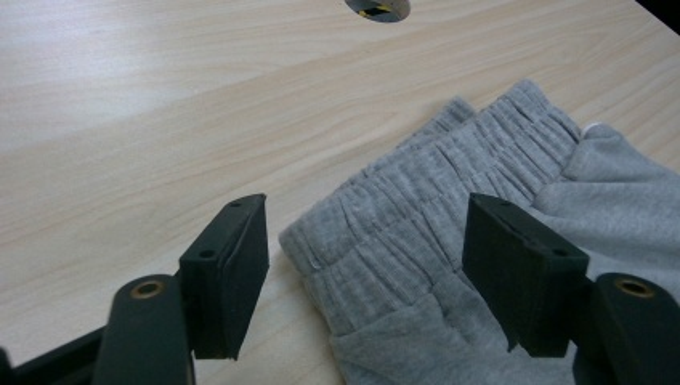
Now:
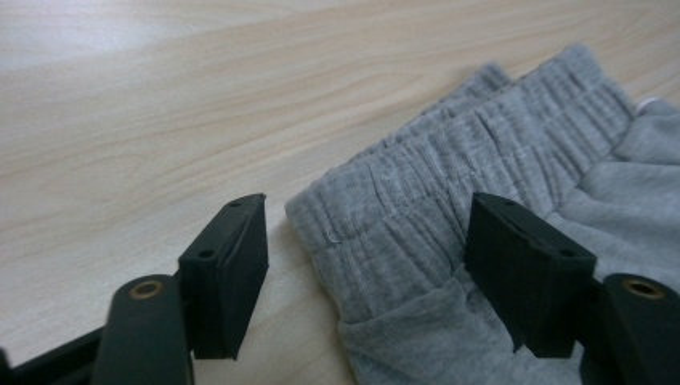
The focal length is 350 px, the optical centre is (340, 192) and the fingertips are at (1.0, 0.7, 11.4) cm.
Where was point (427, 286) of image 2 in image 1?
[397, 304]
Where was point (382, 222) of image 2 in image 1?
[355, 249]
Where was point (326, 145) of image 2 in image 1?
[313, 181]
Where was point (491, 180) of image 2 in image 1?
[457, 200]
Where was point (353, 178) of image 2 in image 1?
[327, 213]
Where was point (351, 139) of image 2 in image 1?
[335, 175]
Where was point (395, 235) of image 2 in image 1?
[365, 260]
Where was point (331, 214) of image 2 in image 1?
[311, 245]
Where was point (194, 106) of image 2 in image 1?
[198, 157]
